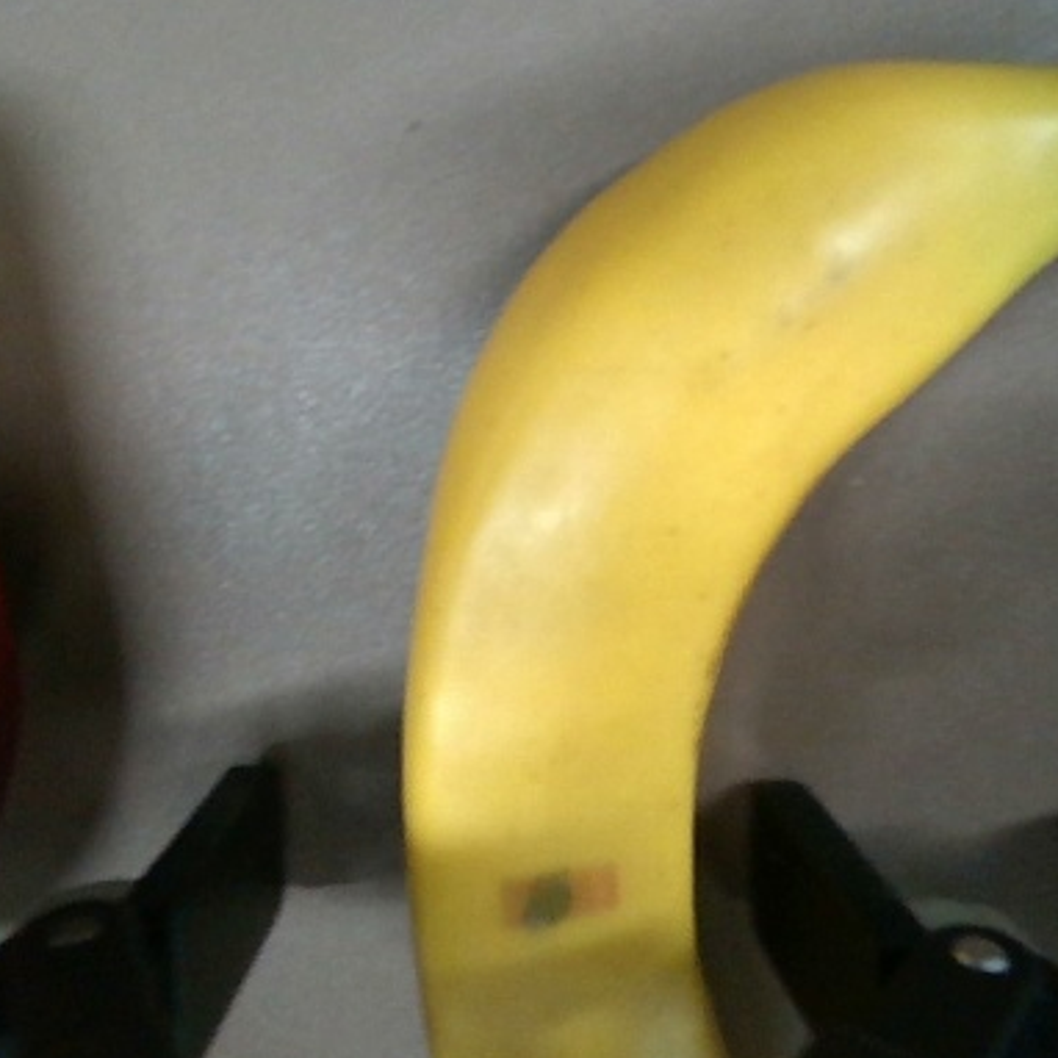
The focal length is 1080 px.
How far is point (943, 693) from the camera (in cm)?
13.7
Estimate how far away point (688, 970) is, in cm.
11.2
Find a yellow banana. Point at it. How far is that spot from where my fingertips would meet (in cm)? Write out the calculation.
Where the fingertips would meet: pixel (523, 847), depth ≈ 16.4 cm
Yellow banana: pixel (638, 596), depth ≈ 10.2 cm
Ahead = object depth − fingertip depth = 10.2 − 16.4 = -6.2 cm
Right of the fingertips ≈ 1.5 cm
Down from the fingertips ≈ -4.7 cm
Straight-line distance = √(ahead² + right² + down²) = √((-6.2)² + 1.5² + (-4.7)²) = 7.9 cm
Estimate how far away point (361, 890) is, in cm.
15.2
